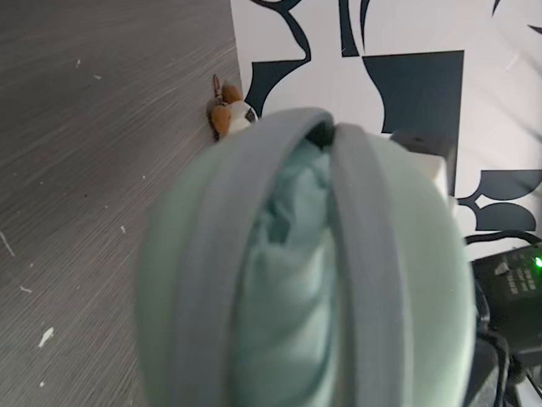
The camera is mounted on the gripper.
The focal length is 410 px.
Prompt: For the point at (x=355, y=44) and the point at (x=53, y=171), whose distance to the camera is larger? Tell me briefly.
Response: The point at (x=355, y=44) is more distant.

Prompt: I'm trying to figure out if the point at (x=279, y=58) or the point at (x=164, y=21) is closer to the camera. Which? Tell me briefly.
Response: The point at (x=164, y=21) is closer.

Prompt: Determine the distance from the point at (x=260, y=47) to the point at (x=53, y=171). Tell me briefly.
Response: Just about 0.413 m.

Prompt: What's the distance to the point at (x=506, y=69) from the camera position? Tell me briefly.
Response: 0.521 m.

Prompt: How far away does the point at (x=260, y=47) sit from the point where this was shot? Tell me briefly.
Response: About 0.581 m from the camera.

Prompt: How far away does the point at (x=348, y=57) sit from the point where this was shot? Tell me briefly.
Response: 0.559 m.

